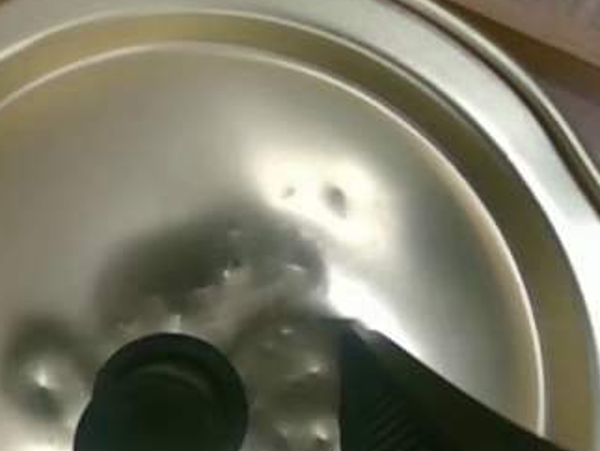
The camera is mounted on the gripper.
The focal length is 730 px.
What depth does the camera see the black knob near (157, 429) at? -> Estimated at 106 mm.
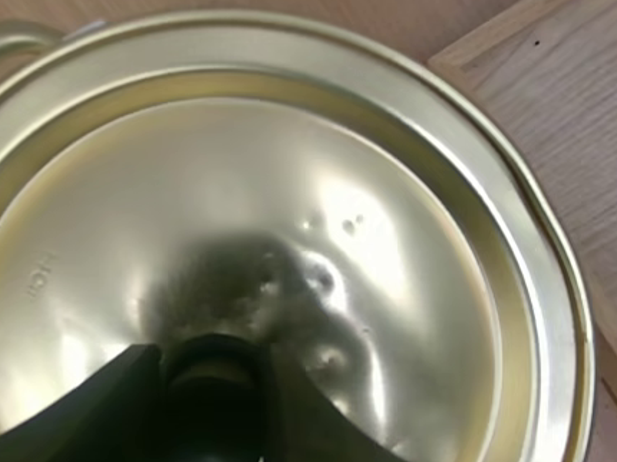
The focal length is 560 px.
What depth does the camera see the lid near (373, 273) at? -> Estimated at 130 mm.
